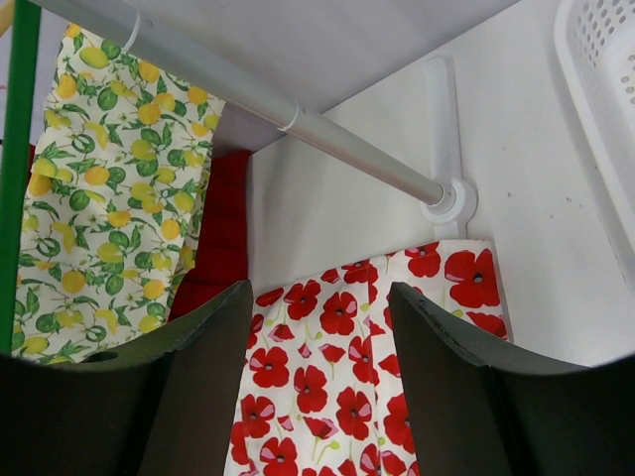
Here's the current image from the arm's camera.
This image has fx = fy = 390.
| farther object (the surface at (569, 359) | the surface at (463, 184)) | The surface at (463, 184) |
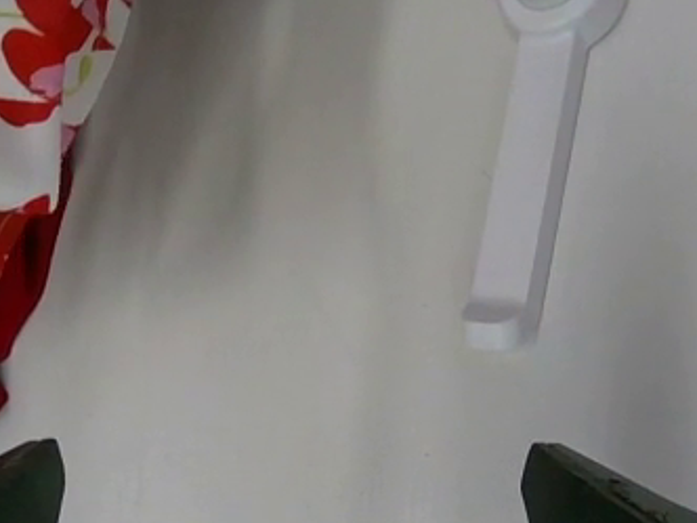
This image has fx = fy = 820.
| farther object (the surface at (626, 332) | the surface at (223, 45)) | The surface at (223, 45) |
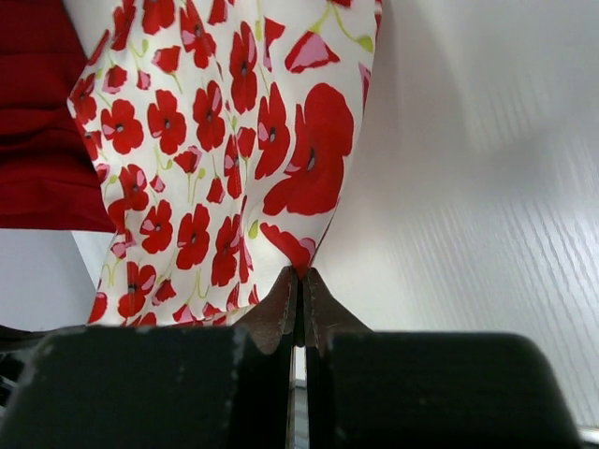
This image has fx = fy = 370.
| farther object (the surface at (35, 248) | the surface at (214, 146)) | The surface at (35, 248) |
